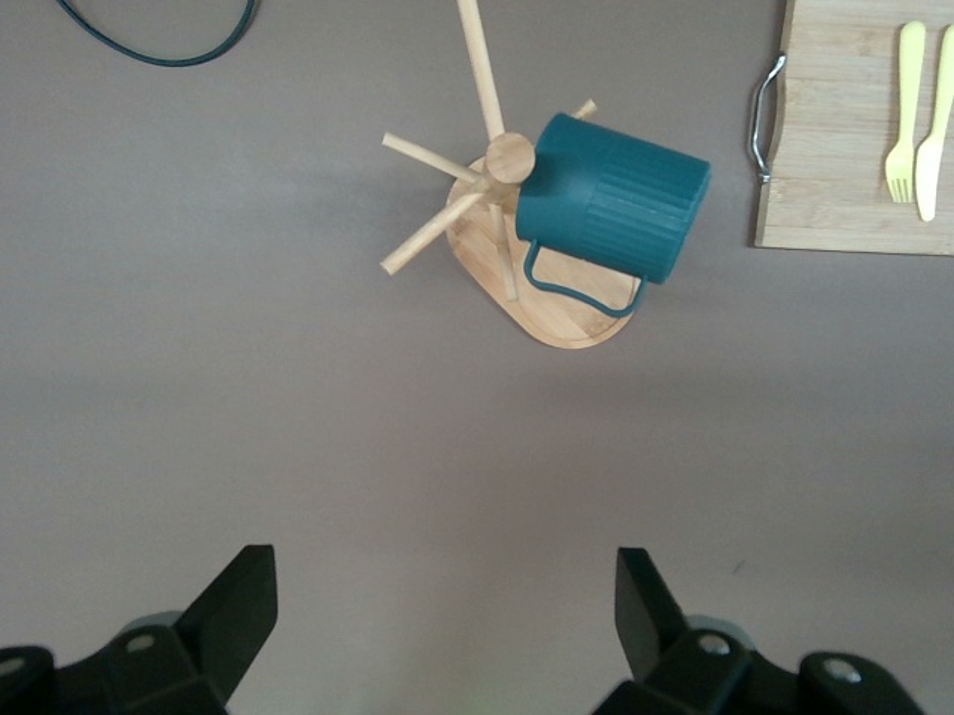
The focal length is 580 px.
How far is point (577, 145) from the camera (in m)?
0.320
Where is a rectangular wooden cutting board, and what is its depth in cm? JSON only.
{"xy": [826, 200], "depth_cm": 55.6}
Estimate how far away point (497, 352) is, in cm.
59.7
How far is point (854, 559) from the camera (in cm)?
65.8
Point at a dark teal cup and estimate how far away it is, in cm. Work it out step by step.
Pixel: (611, 200)
Opposite edges: (520, 189), (682, 247)
Size in pixels = √((682 − 520)² + (247 − 189)²) = 172 px
Actual size ≈ 9.7 cm
Distance = focal length × actual size / size in pixels = 580 × 9.7 / 172 = 32.7 cm
